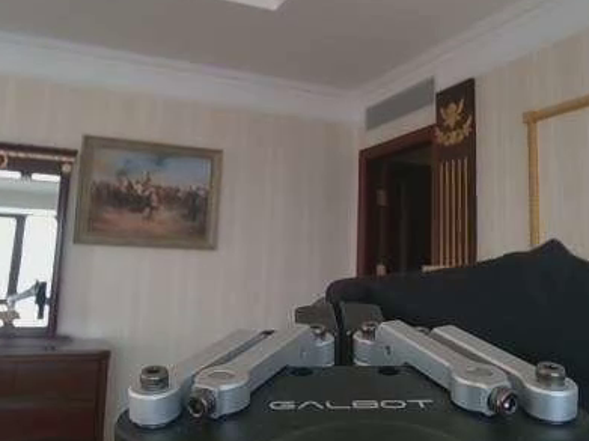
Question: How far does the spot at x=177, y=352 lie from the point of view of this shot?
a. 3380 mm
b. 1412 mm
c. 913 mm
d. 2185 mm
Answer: a.

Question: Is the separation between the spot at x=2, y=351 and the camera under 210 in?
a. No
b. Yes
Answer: b.

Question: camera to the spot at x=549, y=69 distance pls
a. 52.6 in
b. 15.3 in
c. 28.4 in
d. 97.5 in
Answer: d.

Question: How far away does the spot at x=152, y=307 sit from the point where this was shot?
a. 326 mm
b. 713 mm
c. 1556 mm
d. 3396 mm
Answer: d.

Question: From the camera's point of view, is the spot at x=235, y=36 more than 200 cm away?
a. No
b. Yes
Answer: b.

